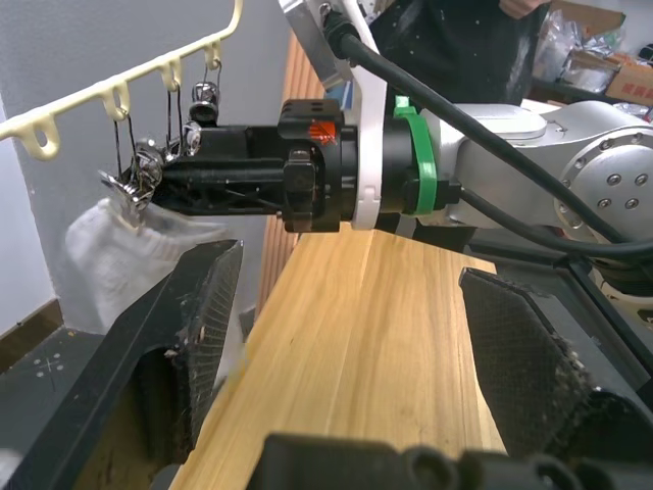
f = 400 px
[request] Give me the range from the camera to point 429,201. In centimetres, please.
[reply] 16.6 cm
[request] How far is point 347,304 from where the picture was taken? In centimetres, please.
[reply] 39.0 cm
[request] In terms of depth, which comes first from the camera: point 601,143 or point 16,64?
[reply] point 601,143
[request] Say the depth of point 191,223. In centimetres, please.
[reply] 17.6 cm
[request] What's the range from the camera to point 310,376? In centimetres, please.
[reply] 31.3 cm
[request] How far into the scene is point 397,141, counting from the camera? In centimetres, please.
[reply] 16.6 cm
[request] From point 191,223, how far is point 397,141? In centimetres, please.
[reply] 9.6 cm
